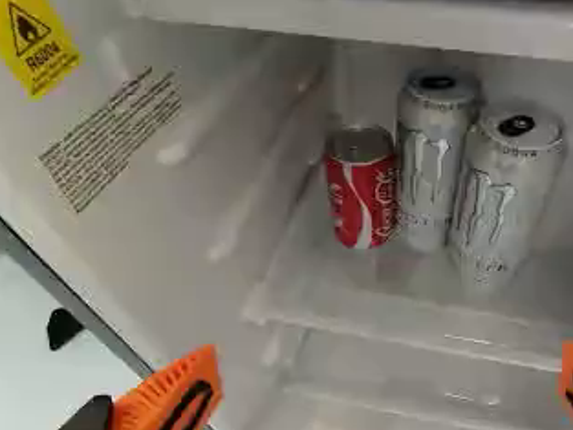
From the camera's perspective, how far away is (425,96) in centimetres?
29.1

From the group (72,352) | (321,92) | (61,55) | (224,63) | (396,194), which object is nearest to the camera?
(61,55)

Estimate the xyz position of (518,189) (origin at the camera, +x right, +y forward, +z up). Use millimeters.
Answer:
(148, 259, 18)

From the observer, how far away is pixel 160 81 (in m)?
0.26

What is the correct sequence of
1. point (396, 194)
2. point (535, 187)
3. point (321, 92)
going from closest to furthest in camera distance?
1. point (535, 187)
2. point (396, 194)
3. point (321, 92)

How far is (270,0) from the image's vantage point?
19.4cm

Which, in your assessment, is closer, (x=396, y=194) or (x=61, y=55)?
(x=61, y=55)

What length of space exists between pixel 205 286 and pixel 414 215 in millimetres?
169

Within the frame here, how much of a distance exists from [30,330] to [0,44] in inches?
33.97

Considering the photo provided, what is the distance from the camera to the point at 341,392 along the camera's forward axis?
1.633 feet

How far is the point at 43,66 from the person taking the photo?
0.19 metres

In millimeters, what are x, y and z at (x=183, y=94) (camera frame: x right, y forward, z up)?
(-55, 274, 67)

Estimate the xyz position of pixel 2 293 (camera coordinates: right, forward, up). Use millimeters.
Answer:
(-543, 987, -161)

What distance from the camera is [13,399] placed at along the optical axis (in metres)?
0.81

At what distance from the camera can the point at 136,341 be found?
0.28m

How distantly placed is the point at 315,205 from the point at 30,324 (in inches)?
27.70

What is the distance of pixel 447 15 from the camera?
0.547 feet

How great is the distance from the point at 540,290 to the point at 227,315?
0.41 m

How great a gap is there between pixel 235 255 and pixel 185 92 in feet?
0.42

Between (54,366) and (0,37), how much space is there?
0.80 meters

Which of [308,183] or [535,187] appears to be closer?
[535,187]

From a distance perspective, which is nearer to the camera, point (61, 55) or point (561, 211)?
point (61, 55)

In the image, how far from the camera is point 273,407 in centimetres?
49.1
